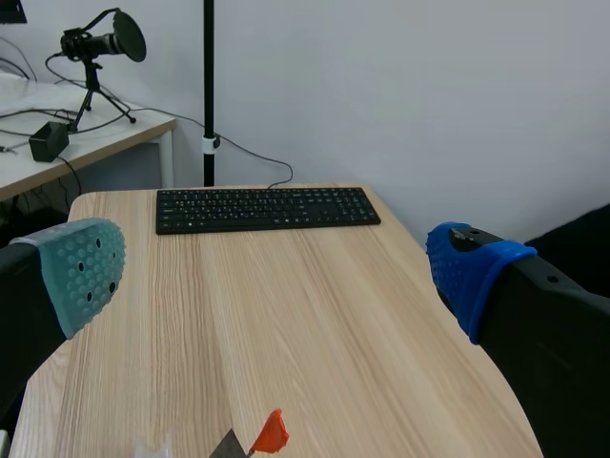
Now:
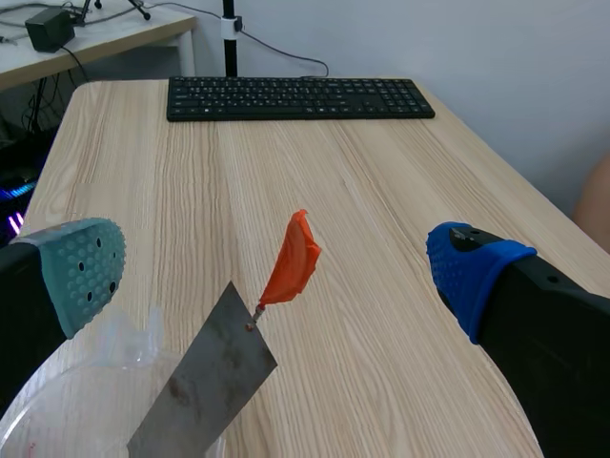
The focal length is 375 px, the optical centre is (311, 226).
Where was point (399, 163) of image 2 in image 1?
[351, 271]
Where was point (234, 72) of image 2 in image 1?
[212, 181]
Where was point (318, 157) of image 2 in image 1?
[285, 268]
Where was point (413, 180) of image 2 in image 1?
[361, 288]
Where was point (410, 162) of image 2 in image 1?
[359, 270]
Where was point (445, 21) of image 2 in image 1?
[388, 143]
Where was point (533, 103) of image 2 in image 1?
[459, 209]
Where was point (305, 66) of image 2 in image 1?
[272, 166]
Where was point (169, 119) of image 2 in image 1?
[157, 233]
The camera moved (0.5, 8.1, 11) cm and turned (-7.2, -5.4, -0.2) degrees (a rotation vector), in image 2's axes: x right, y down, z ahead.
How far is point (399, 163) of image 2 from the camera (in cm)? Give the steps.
In image 1: (351, 271)
Lens distortion: small
Corrected for the turn = (351, 271) rotated by (7.2, 5.4, 0.2) degrees = (387, 224)
Parallax in y = 224 − 163 = 61 px
Pixels from centre = 224 − 226 = -2 px
Depth = (focal length × move down − pixels from centre × move ahead) ÷ parallax = (375 × 8.1 − (-2) × 11) ÷ 61 = (3037.5 − (-22)) ÷ 61 = 3059.5 ÷ 61 = 50.2 cm
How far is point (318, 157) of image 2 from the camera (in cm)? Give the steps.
In image 1: (285, 268)
Lens distortion: small
Corrected for the turn = (285, 268) rotated by (7.2, 5.4, 0.2) degrees = (320, 221)
Parallax in y = 221 − 157 = 64 px
Pixels from centre = 221 − 226 = -5 px
Depth = (focal length × move down − pixels from centre × move ahead) ÷ parallax = (375 × 8.1 − (-5) × 11) ÷ 64 = (3037.5 − (-55)) ÷ 64 = 3092.5 ÷ 64 = 48.3 cm
